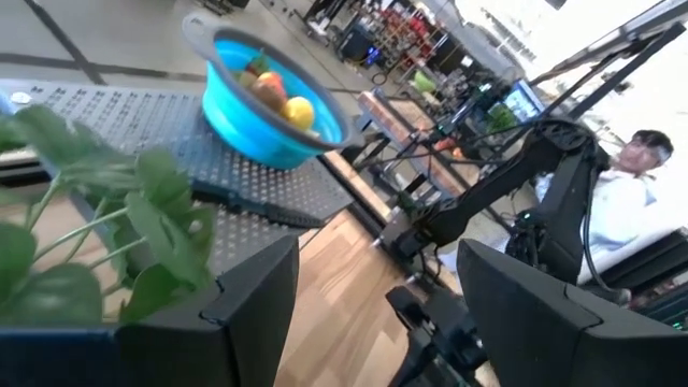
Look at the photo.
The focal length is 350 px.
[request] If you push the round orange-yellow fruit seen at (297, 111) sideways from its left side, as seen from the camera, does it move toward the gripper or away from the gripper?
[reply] toward the gripper
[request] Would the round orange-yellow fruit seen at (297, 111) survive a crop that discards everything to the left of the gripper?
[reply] no
